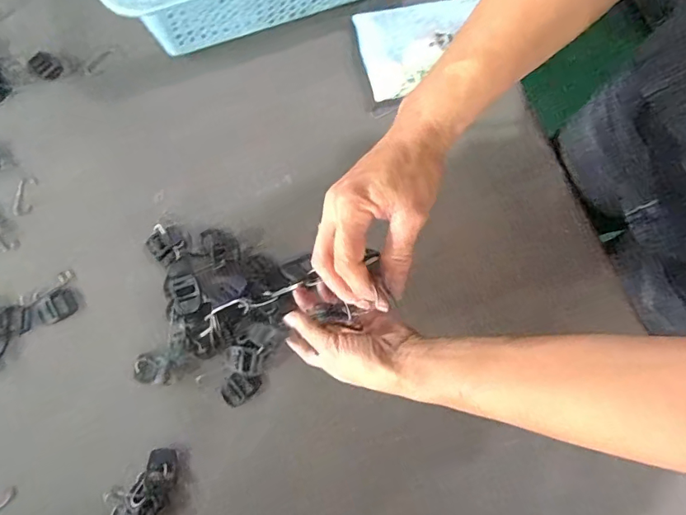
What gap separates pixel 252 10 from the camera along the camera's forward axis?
546 millimetres

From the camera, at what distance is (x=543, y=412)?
0.314 metres

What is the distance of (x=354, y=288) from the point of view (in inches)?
12.31

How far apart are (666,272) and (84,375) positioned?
22.65 inches

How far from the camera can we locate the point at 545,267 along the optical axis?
539mm

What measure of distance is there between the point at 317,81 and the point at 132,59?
0.714 ft

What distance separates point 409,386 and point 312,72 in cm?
39.5

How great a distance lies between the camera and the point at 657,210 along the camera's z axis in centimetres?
43.9

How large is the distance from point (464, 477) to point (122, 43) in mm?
602

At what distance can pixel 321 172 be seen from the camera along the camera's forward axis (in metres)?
0.557

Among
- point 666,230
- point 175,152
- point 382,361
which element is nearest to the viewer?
point 382,361

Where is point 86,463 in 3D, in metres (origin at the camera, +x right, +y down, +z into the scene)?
(-0.246, 0.198, 0.471)

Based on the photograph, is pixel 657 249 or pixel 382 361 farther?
pixel 657 249

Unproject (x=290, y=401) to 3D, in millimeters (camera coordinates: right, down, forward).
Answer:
(-52, 144, 491)

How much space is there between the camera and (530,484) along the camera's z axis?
0.462 meters

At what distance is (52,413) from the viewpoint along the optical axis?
1.569 ft

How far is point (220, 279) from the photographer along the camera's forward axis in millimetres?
511

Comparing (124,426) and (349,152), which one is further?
(349,152)

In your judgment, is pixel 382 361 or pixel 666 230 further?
pixel 666 230

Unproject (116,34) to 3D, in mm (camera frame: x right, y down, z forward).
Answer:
(-266, -262, 577)

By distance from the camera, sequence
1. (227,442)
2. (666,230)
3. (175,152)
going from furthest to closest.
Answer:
(175,152), (227,442), (666,230)

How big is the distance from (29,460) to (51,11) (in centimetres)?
50.1

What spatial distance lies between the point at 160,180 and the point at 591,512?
544 millimetres
